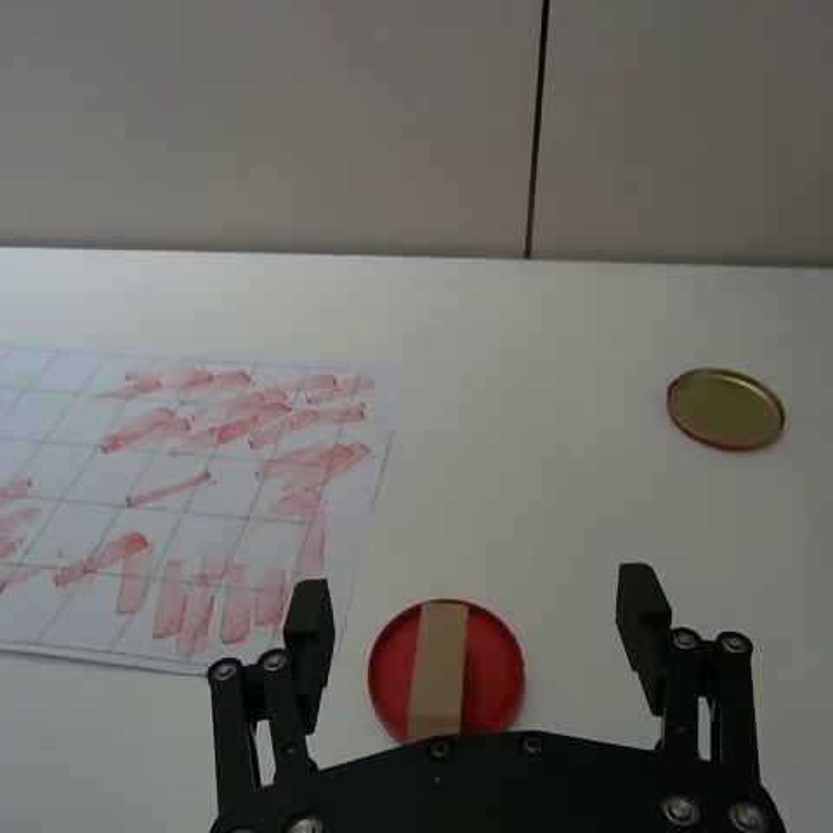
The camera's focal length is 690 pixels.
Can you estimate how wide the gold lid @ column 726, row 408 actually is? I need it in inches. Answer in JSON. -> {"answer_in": 2.6}
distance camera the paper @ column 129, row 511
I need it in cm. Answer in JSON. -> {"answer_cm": 34.3}
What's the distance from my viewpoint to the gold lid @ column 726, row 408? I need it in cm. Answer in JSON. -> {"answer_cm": 39.3}
